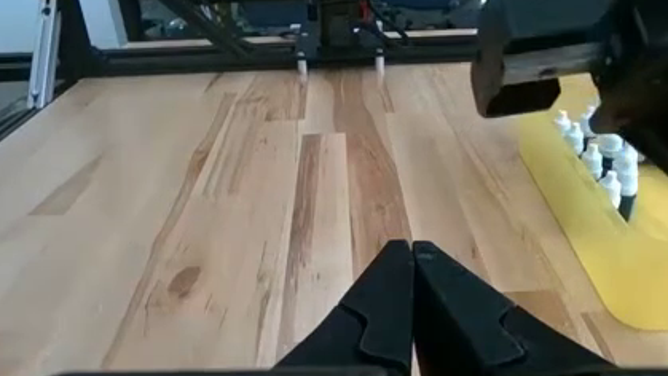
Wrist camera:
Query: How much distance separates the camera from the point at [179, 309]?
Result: 326 millimeters
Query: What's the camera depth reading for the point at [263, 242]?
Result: 382 millimeters
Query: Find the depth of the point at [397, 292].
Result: 80 millimeters
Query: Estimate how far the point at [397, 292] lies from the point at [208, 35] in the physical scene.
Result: 717 millimeters
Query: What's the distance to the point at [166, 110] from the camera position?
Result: 623 millimeters
